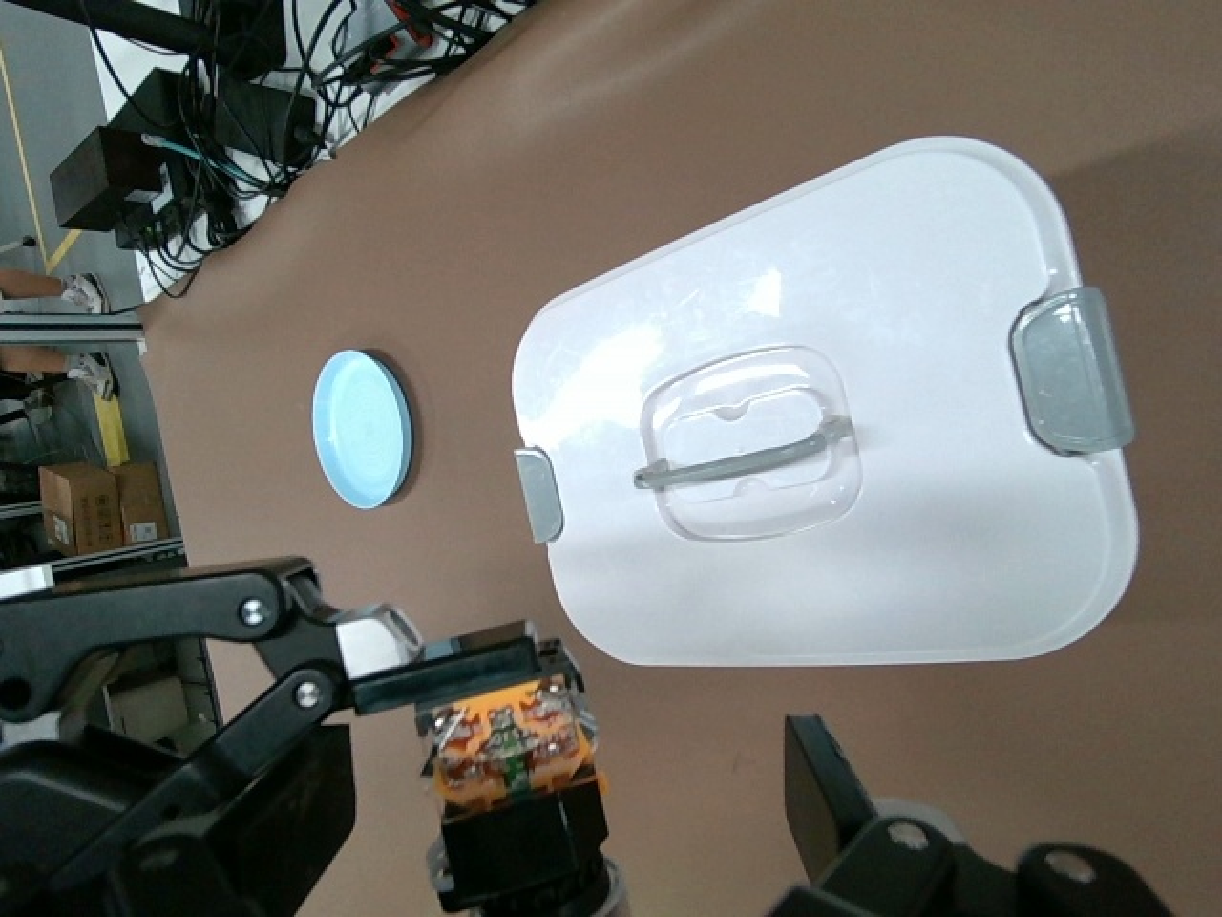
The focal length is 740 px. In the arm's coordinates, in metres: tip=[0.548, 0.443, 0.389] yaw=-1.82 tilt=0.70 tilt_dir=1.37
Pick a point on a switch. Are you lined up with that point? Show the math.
Switch: at (512, 738)
Where the gripper would land if lowered straight down: (566, 730)
Gap right in the image ≈ -0.008 m
Gap up in the image ≈ -0.001 m
Image right, in the arm's axes = (cos(yaw), sin(yaw)) = (cos(-1.82), sin(-1.82)) = (-0.247, -0.969)
Image up, in the arm's axes = (-sin(yaw), cos(yaw)) = (0.969, -0.247)
Move = gap right × image right + gap up × image up = -0.008 × (-0.247, -0.969) + (-0.001) × (0.969, -0.247) = (0.001, 0.008) m
New position = tip + move = (0.548, 0.443) + (0.001, 0.008) = (0.549, 0.451) m
Distance to move = √(0.001² + 0.008²) = 0.008 m
Lined up (within 0.02 m)? 0.008 < 0.02, so yes
